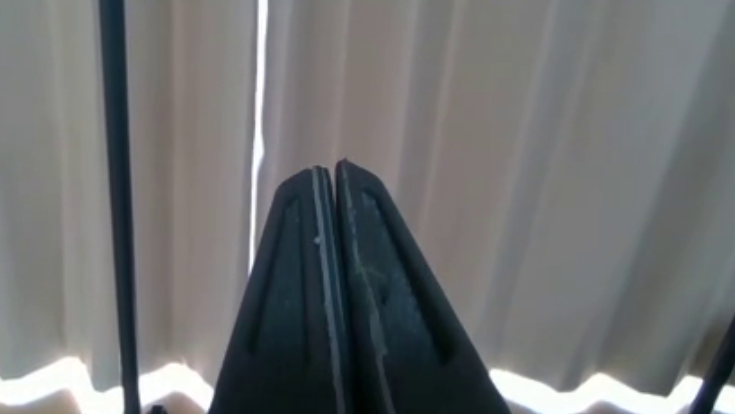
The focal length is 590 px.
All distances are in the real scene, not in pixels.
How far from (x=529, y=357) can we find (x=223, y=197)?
0.641 meters

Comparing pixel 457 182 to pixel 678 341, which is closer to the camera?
pixel 457 182

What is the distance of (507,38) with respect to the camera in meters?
0.843

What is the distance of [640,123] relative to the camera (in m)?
0.932

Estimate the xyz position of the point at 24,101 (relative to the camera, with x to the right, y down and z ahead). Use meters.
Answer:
(-0.495, -0.153, 0.779)

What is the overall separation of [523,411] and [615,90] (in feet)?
1.944

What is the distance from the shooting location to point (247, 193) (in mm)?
869

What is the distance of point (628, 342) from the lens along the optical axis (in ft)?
3.712

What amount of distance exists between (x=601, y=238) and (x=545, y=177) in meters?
0.154

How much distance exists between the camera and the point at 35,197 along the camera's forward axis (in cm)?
84.3

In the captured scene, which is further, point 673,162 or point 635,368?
point 635,368

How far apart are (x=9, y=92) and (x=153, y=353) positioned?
491 mm

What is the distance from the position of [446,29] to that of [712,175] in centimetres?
49.3

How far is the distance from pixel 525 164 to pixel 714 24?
1.009 ft

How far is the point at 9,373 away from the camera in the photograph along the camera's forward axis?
938mm

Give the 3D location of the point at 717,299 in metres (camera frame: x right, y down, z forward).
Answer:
(0.604, 0.163, 1.109)

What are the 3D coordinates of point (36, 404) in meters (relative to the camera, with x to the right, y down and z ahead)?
(-0.559, 0.334, 0.907)

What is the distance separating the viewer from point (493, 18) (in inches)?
32.75

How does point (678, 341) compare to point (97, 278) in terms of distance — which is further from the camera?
point (678, 341)

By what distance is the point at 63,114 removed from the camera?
2.598 feet

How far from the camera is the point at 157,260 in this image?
0.921 meters
